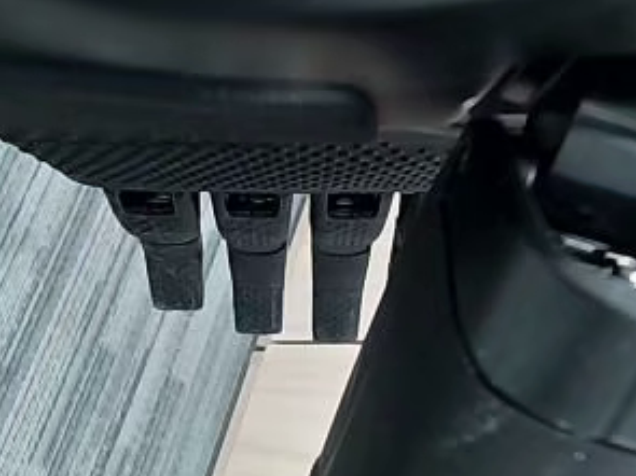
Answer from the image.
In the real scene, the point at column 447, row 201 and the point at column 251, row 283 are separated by 4 inches, point to point.
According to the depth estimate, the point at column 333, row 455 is 3 inches from the camera.
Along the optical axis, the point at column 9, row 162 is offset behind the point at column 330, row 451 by 24 inches.
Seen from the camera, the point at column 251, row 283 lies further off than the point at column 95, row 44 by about 4 inches.
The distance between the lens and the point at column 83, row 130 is 3 inches.
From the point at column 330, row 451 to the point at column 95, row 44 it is 2 inches.
